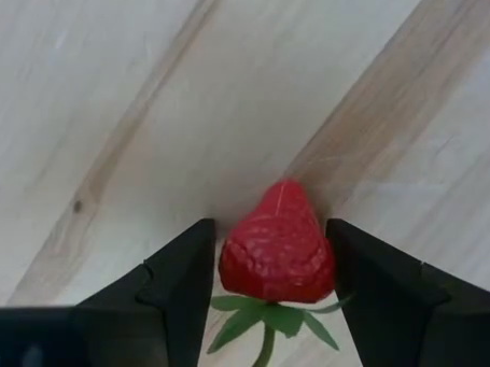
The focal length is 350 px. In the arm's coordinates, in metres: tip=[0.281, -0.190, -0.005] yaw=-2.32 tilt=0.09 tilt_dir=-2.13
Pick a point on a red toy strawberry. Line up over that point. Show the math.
Red toy strawberry: pixel (278, 253)
Where the gripper would land: (272, 237)
Error right in the image: about -0.002 m
Error up in the image: about 0.006 m (measured in the arm's xy plane; from this camera angle, the point appears below the landing spot)
Image right, in the arm's axes = (cos(yaw), sin(yaw)) = (cos(-2.32), sin(-2.32)) = (-0.681, -0.732)
Image up, in the arm's axes = (-sin(yaw), cos(yaw)) = (0.732, -0.681)
Move = error right * image right + error up * image up = -0.002 * (-0.681, -0.732) + 0.006 * (0.732, -0.681) = (0.006, -0.003) m
Goal = tip + move = (0.281, -0.190) + (0.006, -0.003) = (0.287, -0.193) m
Length of the move = sqrt(0.006^2 + (-0.003)^2) = 0.007 m
Lined up already (within 0.02 m)? 0.007 < 0.02, so yes
